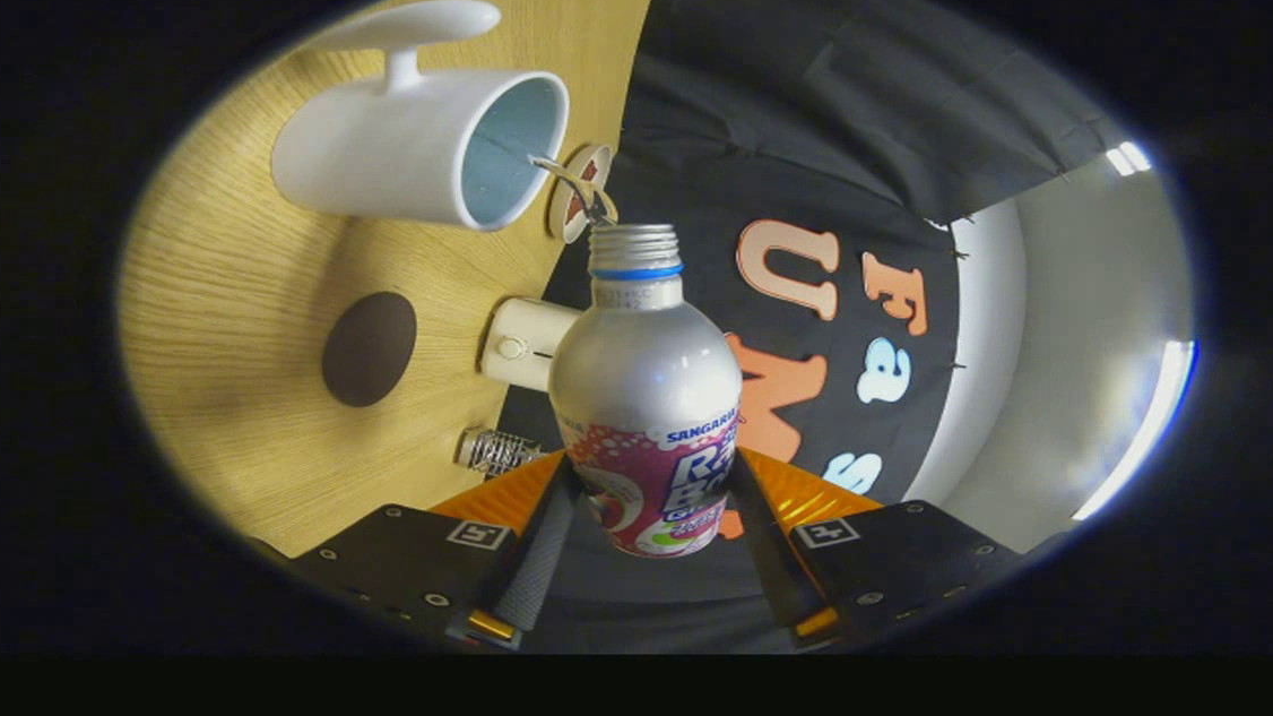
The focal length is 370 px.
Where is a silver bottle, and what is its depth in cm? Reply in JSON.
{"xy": [647, 367], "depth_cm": 9.9}
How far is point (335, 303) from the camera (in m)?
0.13
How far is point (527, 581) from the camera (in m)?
0.07
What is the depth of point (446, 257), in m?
0.23
